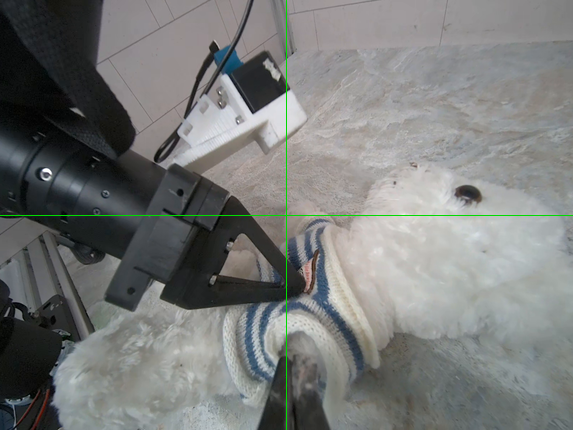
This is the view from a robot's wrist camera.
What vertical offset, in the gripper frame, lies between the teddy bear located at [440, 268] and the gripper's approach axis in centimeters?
Just 0.4 cm up.

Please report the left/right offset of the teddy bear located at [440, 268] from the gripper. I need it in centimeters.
Around 9.3 cm to the right.

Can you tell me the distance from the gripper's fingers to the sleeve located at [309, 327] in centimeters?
It's 3.6 cm.

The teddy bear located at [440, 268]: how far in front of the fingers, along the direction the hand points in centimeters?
Approximately 5.7 cm.

